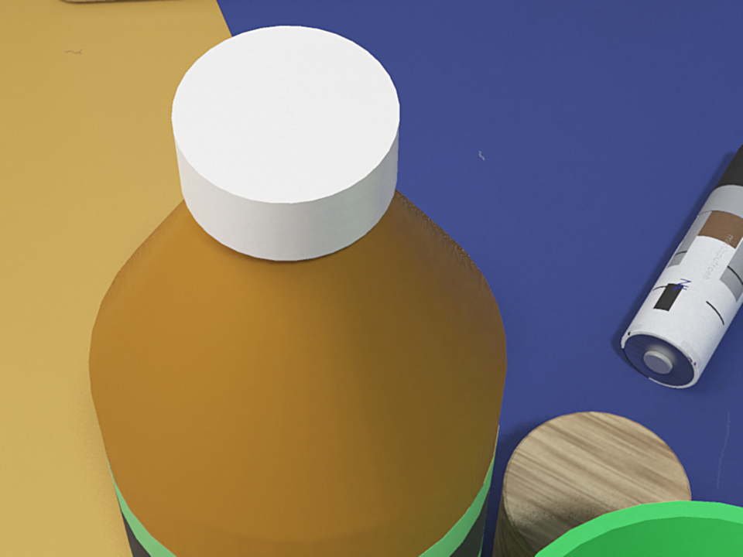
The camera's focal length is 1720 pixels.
What's the range from the camera to point 308,516? (Unit: cm) ~25.7cm
As seen in the photo, which lies farther from the camera: the bottle at 297,329 or the battery at 693,292? the battery
How far off is the bottle at 297,329 from the battery at 693,292? (Unit: cm) ~20.3cm
Please compare point 138,500 and point 99,450 and say which is nearer to the camera. point 138,500
how far away is point 403,173 from the camera in this shot
(Unit: cm) ~46.9cm
How far is point 729,199 from where the picture was taken? (Unit: cm) ~44.0cm
Give me the depth of point 116,278. (Unit: cm) ~28.2cm
